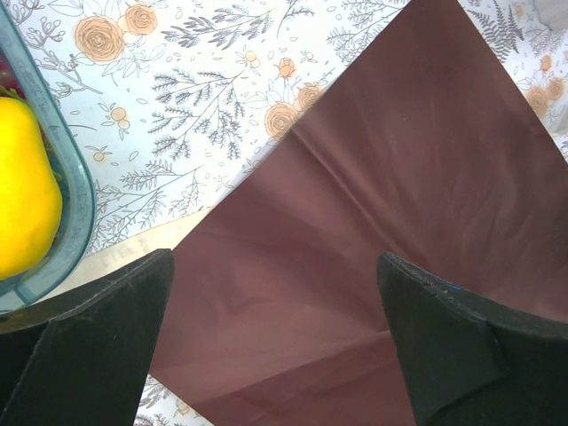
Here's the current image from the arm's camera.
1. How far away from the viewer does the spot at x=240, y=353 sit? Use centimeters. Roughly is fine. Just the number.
36
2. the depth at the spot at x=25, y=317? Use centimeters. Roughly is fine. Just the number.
8
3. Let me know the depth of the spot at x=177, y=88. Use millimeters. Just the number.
328
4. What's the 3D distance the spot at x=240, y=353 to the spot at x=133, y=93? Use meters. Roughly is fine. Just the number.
0.27
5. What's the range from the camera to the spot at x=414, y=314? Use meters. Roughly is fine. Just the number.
0.11
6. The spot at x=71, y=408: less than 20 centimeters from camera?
yes
